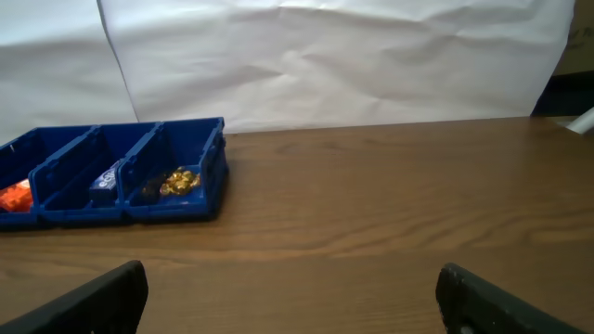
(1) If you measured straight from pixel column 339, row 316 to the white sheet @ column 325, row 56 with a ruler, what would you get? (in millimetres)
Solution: Around 438 millimetres.
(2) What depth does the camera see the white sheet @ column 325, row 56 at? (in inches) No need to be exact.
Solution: The camera is 22 inches from the white sheet @ column 325, row 56.
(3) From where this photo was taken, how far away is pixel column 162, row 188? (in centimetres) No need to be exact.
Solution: 43 centimetres or so.
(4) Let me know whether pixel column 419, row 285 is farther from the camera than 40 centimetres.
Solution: No
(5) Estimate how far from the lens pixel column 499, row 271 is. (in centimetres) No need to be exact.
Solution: Somewhere near 30 centimetres.
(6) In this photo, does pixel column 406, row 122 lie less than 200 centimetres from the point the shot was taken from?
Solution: Yes
